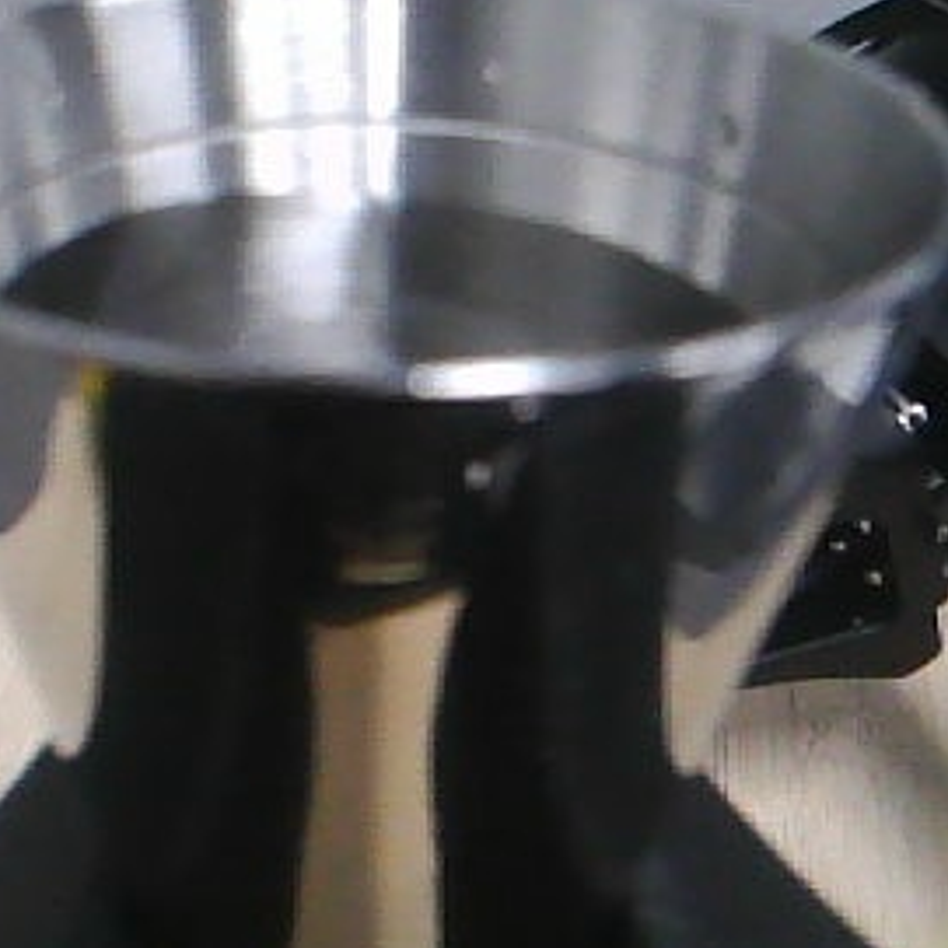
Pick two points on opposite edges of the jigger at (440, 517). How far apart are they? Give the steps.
Actual size: about 3.7 cm
Endpoints: (41, 685), (921, 316)
Size in pixels = sqrt((921 - 41)^2 + (685 - 316)^2) = 954 px
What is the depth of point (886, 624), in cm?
25.6
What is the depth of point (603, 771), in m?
0.066
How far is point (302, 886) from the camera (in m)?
0.068
